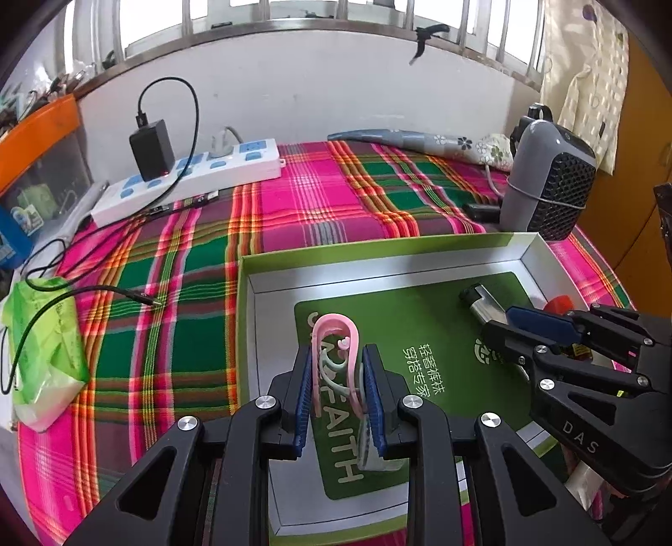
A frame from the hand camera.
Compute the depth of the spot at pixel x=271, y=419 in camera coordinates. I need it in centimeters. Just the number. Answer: 7.2
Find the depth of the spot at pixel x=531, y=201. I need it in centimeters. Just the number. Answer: 17.1
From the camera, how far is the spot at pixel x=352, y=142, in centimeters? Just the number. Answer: 34.4
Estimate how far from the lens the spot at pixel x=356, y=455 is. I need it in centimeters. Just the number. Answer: 10.6
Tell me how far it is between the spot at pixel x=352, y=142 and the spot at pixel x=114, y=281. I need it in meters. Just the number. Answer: 0.353
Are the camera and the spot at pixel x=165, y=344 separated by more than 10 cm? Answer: yes
